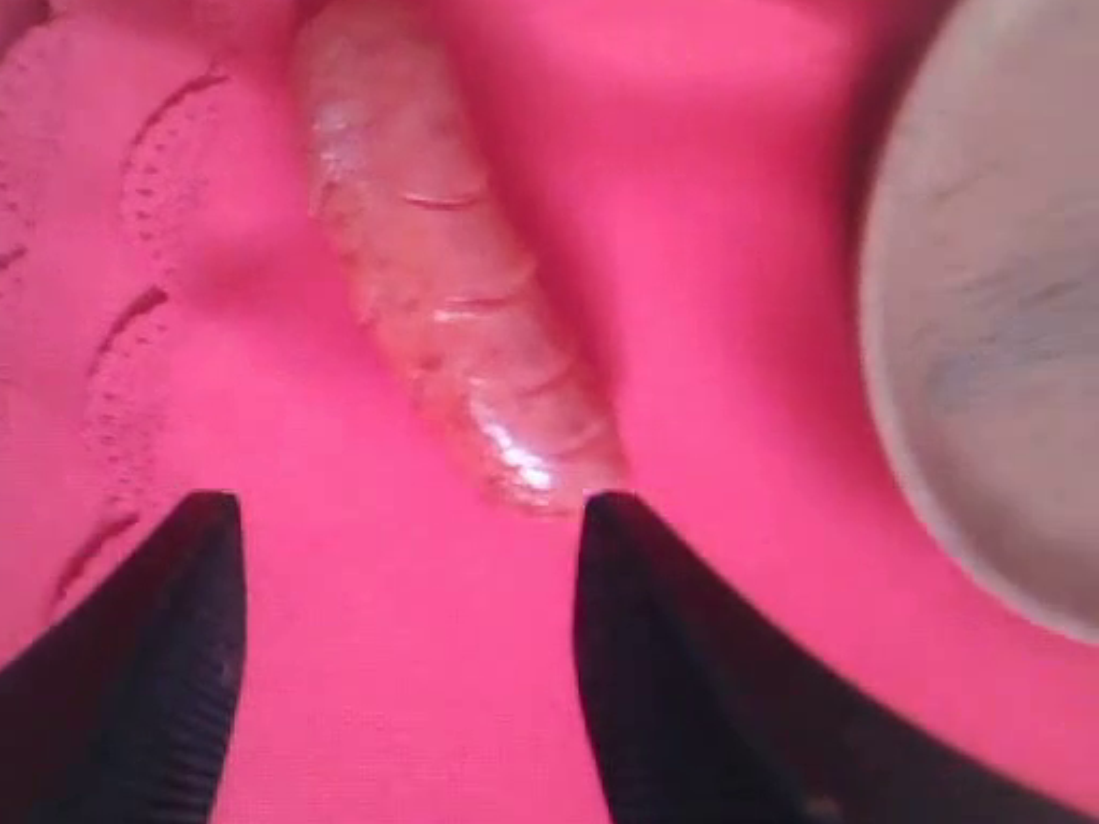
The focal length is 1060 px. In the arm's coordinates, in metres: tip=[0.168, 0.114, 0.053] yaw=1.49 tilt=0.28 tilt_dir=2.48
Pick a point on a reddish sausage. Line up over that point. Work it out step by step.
Reddish sausage: at (431, 319)
Where the gripper would land: (348, 419)
Offset right in the picture ~ 0.009 m
Offset up in the picture ~ 0.022 m
Picture right, in the arm's axes = (cos(yaw), sin(yaw)) = (cos(1.49), sin(1.49)) = (0.081, 0.997)
Picture up, in the arm's axes = (-sin(yaw), cos(yaw)) = (-0.997, 0.081)
Move = offset right * picture right + offset up * picture up = 0.009 * (0.081, 0.997) + 0.022 * (-0.997, 0.081) = (-0.021, 0.011) m
Target = tip + move = (0.168, 0.114) + (-0.021, 0.011) = (0.147, 0.125) m
Distance to move = sqrt((-0.021)**2 + 0.011**2) = 0.024 m
Already lined up (within 0.02 m)? 0.024 >= 0.02, so no
